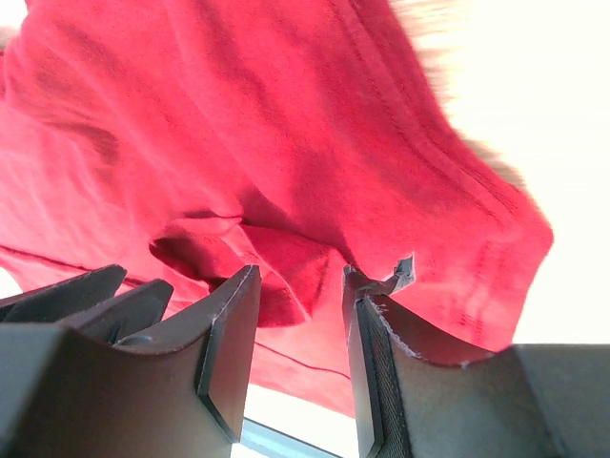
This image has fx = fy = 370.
Prompt: Who's farther from the camera here, the spot at (53,404) or the spot at (376,338)?
Response: the spot at (376,338)

Prompt: Which is further off, the spot at (559,262) or the spot at (587,140)?
Response: The spot at (559,262), I'd say.

Prompt: Please tell me whether the spot at (549,31) or the spot at (564,185) is farther from the camera.
Response: The spot at (564,185), by depth.

Prompt: camera to the spot at (281,176) distance pls
Response: It's about 0.168 metres away.

